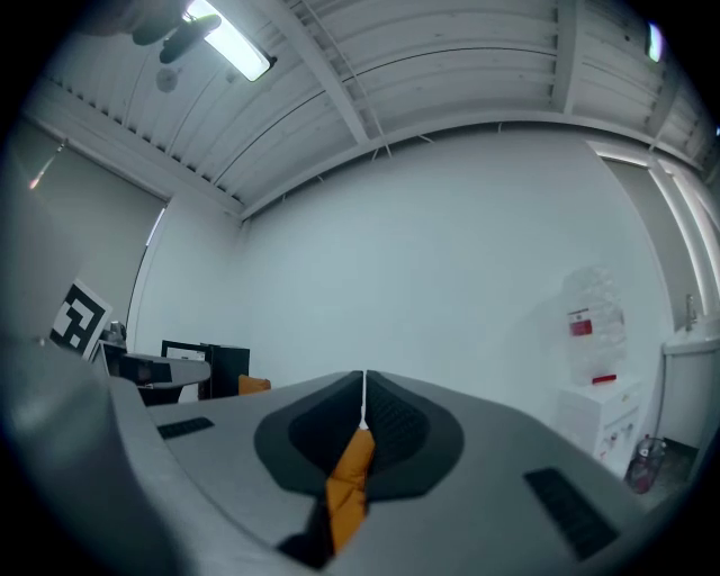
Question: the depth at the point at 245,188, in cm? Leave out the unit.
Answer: 173.4

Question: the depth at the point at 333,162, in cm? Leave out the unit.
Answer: 137.8

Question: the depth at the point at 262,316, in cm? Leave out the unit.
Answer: 139.2

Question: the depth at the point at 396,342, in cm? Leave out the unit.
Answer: 86.0

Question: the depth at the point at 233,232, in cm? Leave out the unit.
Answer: 191.0

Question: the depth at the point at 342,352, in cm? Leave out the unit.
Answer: 97.4

